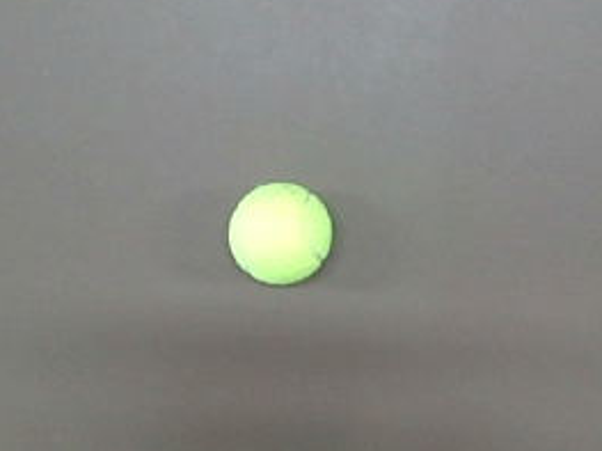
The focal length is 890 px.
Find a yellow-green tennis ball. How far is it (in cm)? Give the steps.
Pixel: (282, 230)
Edges: (280, 184), (280, 285)
Apparent size = 285 - 184 = 101 px
Actual size ~ 6.5 cm
Distance from the camera = focal length * actual size / apparent size = 890 * 6.5 / 101 = 57.3 cm
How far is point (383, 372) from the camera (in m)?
0.614
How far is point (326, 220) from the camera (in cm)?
57.4
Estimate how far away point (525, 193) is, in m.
0.605
